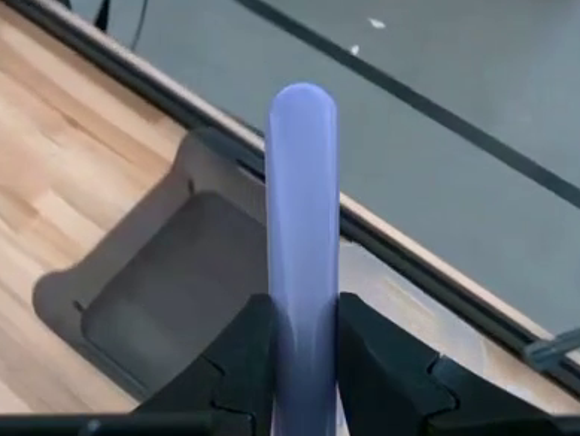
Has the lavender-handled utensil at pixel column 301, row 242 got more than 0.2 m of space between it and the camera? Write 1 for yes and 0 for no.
0

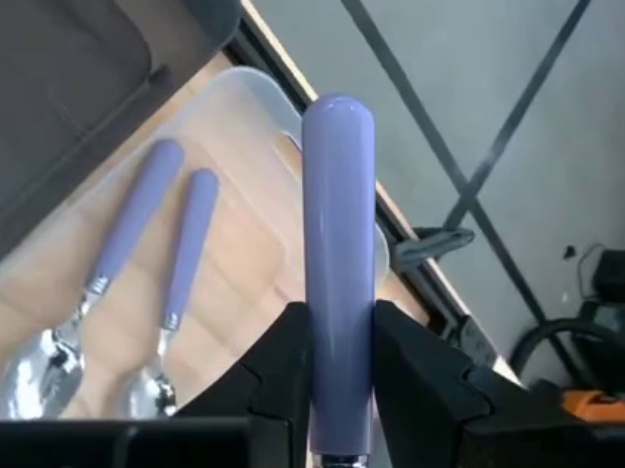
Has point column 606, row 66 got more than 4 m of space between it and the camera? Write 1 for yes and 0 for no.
0

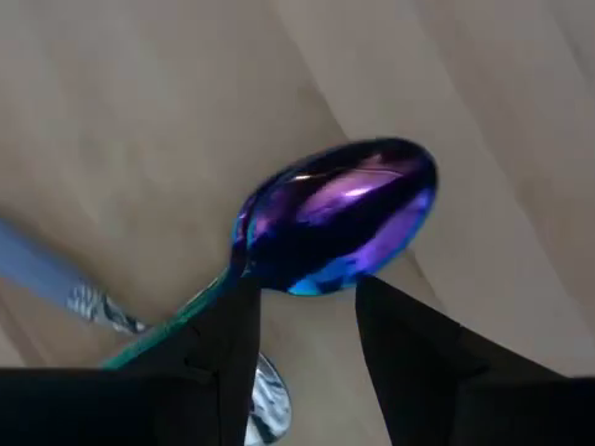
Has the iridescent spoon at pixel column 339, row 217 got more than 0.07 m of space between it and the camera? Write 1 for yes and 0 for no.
1

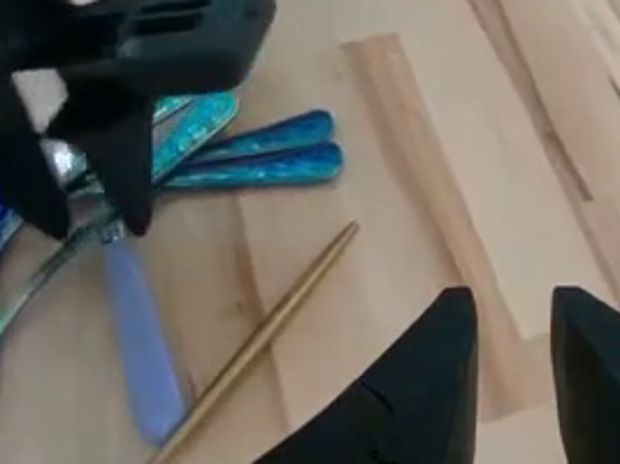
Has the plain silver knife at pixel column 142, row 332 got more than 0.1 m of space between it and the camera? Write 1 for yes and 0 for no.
1

